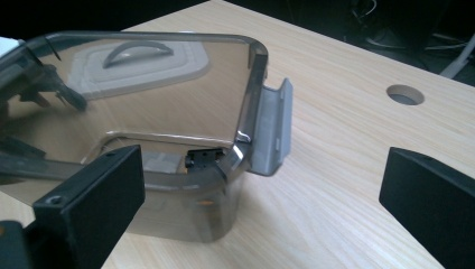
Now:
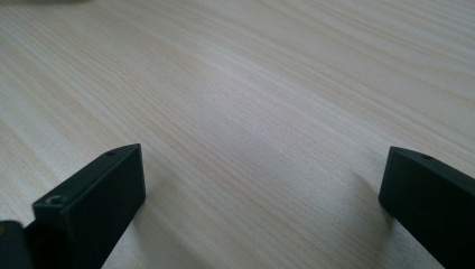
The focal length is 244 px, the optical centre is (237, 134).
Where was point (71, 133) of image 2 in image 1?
out of view
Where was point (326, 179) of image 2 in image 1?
out of view
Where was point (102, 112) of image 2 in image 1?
out of view
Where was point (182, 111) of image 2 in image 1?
out of view
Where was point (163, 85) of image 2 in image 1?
out of view
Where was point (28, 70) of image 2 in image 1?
out of view
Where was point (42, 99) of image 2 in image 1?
out of view
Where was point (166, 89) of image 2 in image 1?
out of view
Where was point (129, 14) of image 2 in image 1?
[243, 257]
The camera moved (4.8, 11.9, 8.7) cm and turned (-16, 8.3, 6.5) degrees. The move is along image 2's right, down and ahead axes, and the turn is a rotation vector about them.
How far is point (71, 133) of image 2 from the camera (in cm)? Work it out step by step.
Same point in image 1: out of view, so can't triangulate
Depth by eye ≈ 11.0 cm
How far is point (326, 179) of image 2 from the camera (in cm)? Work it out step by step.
Same point in image 1: out of view, so can't triangulate
Depth by eye ≈ 10.0 cm
